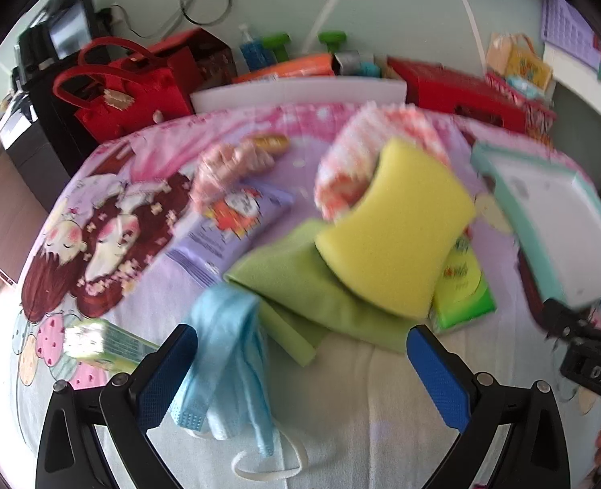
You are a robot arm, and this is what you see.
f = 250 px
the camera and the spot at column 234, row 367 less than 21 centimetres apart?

Yes.

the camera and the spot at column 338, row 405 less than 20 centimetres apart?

Yes.

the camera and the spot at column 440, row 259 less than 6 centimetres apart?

No.

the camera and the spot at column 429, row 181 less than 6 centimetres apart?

No.

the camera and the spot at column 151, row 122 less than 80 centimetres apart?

Yes.

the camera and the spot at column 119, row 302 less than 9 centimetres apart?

No.

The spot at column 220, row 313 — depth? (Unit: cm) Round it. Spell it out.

Ten centimetres.

